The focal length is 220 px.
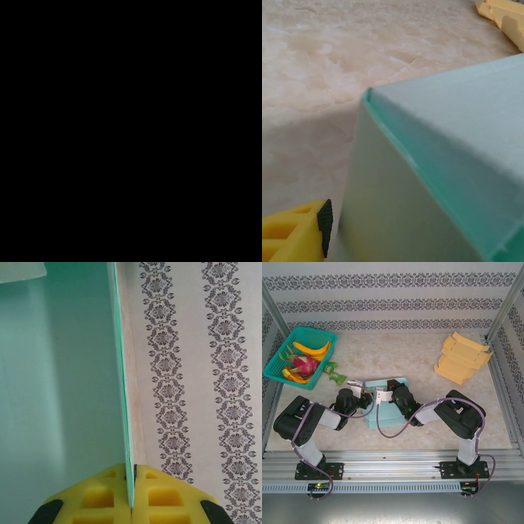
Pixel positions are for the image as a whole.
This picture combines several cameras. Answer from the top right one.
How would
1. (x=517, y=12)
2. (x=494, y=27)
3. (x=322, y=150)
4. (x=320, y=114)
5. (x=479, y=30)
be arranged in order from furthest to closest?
1. (x=517, y=12)
2. (x=494, y=27)
3. (x=479, y=30)
4. (x=320, y=114)
5. (x=322, y=150)

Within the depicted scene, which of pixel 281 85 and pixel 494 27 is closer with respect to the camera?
pixel 281 85

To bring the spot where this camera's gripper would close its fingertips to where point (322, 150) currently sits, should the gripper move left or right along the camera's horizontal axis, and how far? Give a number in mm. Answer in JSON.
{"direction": "left", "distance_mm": 48}

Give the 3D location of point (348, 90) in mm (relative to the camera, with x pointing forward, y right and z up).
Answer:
(215, -45, 41)

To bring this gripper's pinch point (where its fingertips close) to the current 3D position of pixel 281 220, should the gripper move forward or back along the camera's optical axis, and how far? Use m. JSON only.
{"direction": "back", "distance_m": 0.025}

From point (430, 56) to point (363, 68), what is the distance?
0.110m

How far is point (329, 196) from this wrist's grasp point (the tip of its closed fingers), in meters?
0.061

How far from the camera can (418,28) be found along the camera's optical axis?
0.357 metres

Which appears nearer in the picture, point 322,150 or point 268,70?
point 322,150

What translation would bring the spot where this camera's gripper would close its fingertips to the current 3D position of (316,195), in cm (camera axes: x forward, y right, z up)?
(4.7, -4.4, -0.8)

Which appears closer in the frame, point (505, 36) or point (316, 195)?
point (316, 195)

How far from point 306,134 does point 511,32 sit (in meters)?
0.403

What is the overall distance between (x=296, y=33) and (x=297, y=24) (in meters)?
0.023

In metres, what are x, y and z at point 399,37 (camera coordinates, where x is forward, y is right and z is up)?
(0.319, 0.010, 0.137)

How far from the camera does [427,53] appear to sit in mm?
308

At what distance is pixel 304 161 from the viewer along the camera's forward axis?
0.500ft

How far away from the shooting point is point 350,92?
0.214m

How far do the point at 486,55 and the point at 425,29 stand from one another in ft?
0.353

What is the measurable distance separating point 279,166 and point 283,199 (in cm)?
2.5

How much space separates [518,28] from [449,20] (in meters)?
0.116

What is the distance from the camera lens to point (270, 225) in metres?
0.067

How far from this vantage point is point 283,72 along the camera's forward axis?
20.6 cm

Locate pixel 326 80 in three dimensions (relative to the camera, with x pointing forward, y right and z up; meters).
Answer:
(0.216, -0.068, 0.053)

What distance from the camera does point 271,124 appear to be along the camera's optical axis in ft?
0.540

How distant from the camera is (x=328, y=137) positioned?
17.2 cm

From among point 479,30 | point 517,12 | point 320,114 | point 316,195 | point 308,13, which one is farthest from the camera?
point 517,12

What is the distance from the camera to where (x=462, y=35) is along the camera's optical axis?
1.263ft
